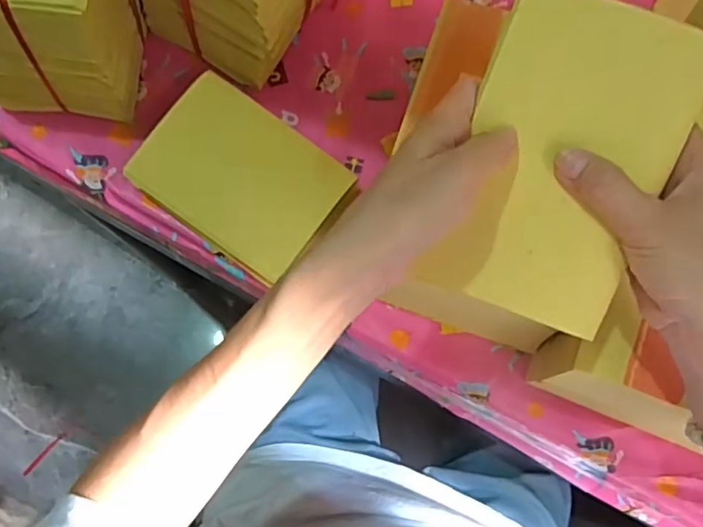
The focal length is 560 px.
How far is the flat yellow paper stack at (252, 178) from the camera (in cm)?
47.7
